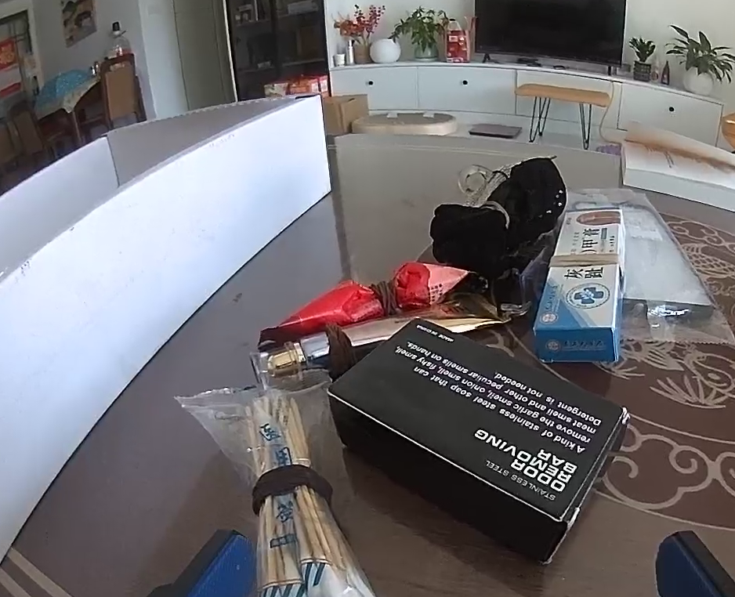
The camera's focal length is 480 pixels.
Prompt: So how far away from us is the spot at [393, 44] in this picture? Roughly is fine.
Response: 292 cm

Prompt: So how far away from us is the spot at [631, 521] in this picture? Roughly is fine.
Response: 15 cm

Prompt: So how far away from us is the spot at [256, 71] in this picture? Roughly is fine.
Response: 338 cm

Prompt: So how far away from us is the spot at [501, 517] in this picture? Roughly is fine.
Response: 14 cm

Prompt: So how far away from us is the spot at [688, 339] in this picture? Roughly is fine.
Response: 23 cm

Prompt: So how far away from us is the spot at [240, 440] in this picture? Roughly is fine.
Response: 22 cm

